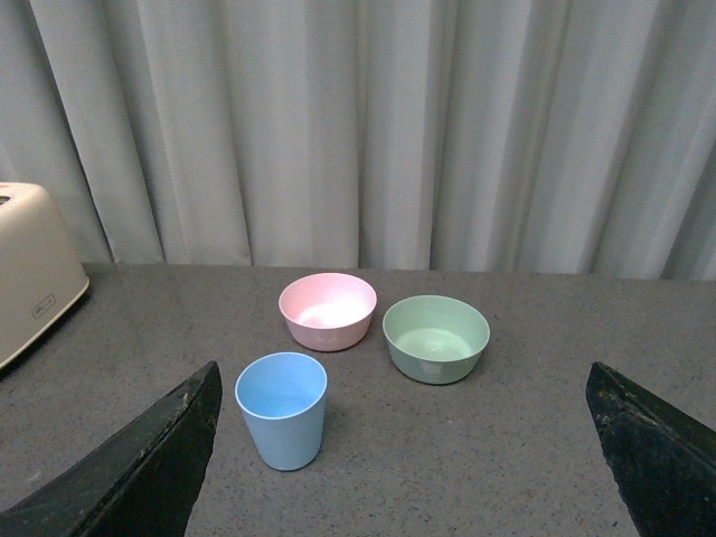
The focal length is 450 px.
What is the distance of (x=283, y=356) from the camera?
1.312 ft

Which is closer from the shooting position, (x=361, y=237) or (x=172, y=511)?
(x=172, y=511)

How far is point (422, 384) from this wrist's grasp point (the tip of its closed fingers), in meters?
0.40

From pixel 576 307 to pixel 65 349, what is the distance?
0.66 m

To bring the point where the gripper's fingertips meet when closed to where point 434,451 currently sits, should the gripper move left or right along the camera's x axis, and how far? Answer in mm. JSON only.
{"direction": "right", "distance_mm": 62}

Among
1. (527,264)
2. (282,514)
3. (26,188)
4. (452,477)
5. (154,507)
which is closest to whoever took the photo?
(154,507)

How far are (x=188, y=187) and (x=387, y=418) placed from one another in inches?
16.47

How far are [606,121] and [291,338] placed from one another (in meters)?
0.50

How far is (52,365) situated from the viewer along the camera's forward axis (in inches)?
20.24

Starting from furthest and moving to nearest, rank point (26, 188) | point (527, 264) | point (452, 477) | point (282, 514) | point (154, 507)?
point (527, 264)
point (26, 188)
point (452, 477)
point (282, 514)
point (154, 507)

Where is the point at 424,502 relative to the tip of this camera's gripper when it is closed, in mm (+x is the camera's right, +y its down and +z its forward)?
(46, 167, 265)

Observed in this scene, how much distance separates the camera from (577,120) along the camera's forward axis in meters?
0.60

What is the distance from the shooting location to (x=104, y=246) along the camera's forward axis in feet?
2.31

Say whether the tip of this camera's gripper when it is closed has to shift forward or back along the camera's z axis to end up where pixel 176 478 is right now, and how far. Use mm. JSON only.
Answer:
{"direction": "back", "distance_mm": 21}

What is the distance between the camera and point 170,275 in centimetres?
68.5

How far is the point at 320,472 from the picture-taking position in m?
0.39

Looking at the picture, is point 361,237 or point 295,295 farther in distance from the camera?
point 361,237

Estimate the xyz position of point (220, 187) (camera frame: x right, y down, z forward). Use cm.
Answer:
(-19.5, -12.2, 62.9)

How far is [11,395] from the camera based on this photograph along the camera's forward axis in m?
0.47

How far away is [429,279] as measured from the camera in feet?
2.23

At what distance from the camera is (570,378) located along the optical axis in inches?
19.30

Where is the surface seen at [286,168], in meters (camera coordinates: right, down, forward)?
(-0.101, -0.148, 0.625)

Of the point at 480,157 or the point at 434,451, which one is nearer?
the point at 434,451

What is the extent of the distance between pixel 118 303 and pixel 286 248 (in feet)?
0.82

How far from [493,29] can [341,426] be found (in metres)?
0.50

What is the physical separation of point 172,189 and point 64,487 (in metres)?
0.62

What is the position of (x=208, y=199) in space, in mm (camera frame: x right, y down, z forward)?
(-215, -107, 638)
